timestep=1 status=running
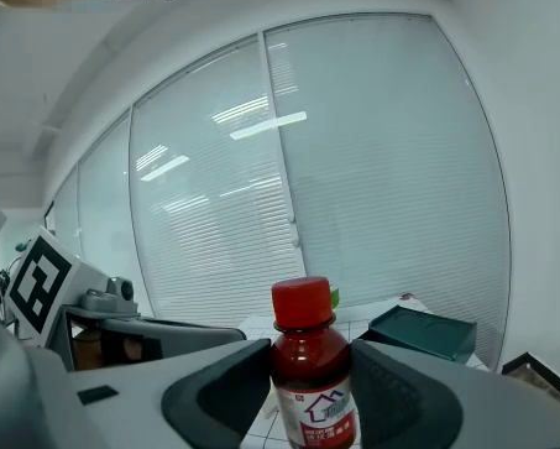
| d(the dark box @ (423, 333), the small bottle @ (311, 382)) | 444 mm |
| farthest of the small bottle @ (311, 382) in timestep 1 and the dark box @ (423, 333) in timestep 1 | The dark box |
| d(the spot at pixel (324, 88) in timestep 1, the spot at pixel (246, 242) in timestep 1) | 837 mm |
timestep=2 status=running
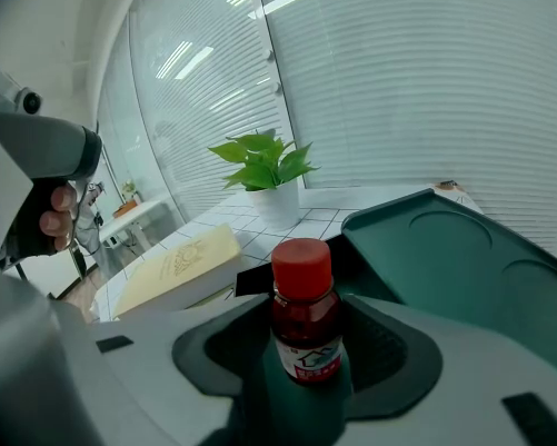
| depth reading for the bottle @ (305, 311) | 96 mm |
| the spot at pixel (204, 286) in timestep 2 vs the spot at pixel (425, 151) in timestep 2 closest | The spot at pixel (204, 286) in timestep 2 |
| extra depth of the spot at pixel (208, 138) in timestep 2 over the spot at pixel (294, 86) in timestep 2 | 277 mm |
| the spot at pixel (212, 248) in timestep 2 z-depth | 272 mm |
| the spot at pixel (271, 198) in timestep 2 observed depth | 302 mm |
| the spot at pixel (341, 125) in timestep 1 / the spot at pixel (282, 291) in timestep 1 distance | 895 mm |
